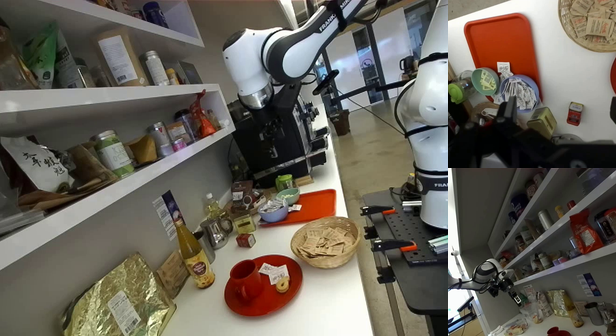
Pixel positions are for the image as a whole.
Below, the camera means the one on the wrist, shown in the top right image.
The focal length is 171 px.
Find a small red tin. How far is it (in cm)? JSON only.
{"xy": [574, 114], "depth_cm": 58.1}
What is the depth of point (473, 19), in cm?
63.3
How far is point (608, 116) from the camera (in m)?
0.59
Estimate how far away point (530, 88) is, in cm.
57.1
